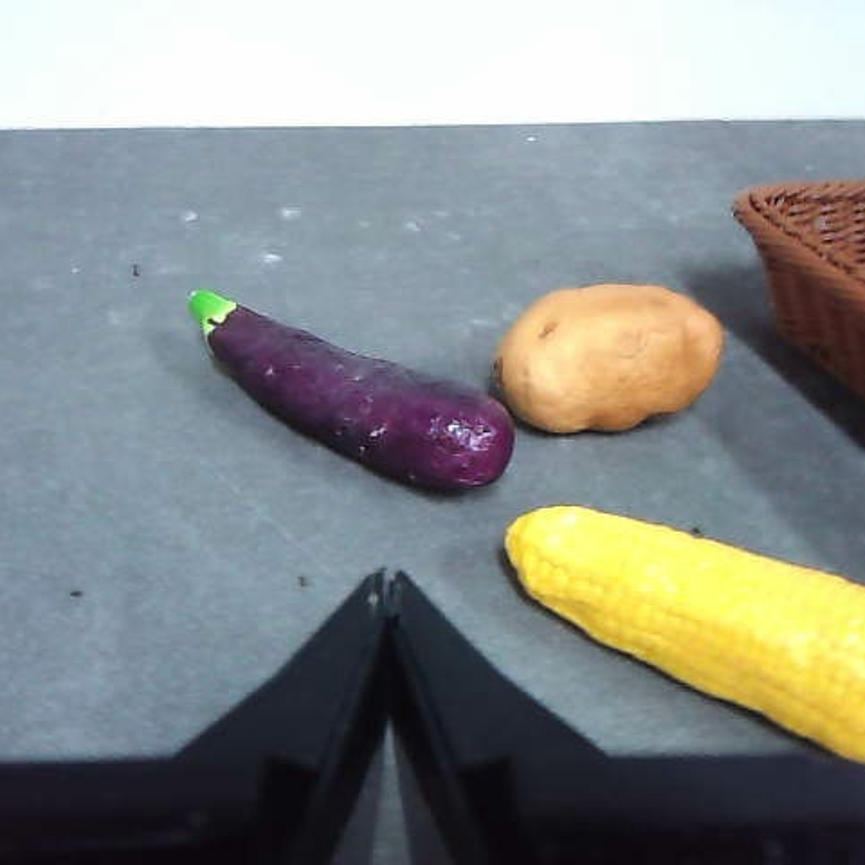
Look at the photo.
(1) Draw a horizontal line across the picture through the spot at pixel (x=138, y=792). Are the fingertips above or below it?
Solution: Above.
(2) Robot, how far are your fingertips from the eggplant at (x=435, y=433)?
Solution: Approx. 16.0 centimetres.
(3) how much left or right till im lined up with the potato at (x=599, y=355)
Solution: 8.3 centimetres right.
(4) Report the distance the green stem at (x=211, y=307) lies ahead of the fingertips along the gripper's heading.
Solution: Approx. 24.7 centimetres.
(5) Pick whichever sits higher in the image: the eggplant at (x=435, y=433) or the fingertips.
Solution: The eggplant at (x=435, y=433).
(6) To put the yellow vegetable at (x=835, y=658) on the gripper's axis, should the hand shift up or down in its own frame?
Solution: Down.
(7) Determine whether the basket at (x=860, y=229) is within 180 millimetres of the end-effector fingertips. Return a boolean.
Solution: False
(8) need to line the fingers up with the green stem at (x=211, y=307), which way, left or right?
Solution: Left.
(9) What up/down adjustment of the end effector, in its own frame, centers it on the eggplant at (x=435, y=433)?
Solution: 2.9 centimetres down.
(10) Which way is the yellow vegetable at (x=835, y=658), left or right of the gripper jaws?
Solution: Right.
